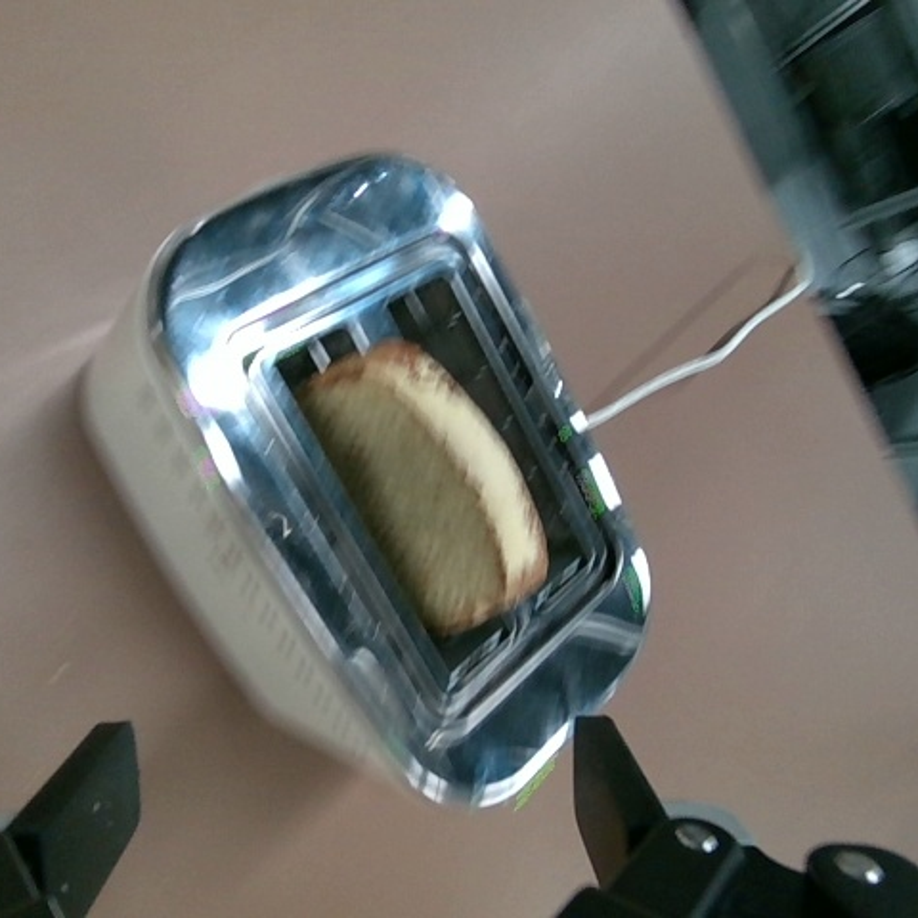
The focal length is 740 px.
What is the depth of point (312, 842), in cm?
42.3
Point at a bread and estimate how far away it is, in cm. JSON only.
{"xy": [427, 486], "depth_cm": 26.1}
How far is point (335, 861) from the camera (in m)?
0.43
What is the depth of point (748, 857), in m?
0.10
